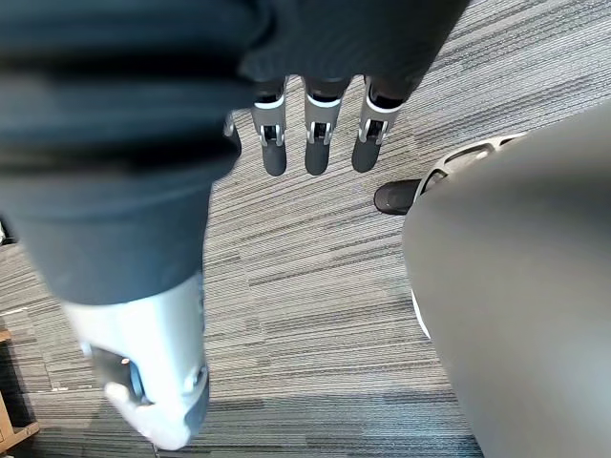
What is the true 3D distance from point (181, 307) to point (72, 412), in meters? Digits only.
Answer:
1.200
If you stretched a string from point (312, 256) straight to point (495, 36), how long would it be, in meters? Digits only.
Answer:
0.537
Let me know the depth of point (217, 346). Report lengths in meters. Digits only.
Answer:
0.766
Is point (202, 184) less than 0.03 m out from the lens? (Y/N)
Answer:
N
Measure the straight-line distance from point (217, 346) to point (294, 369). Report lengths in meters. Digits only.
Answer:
0.216
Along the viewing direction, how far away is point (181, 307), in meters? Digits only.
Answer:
0.073
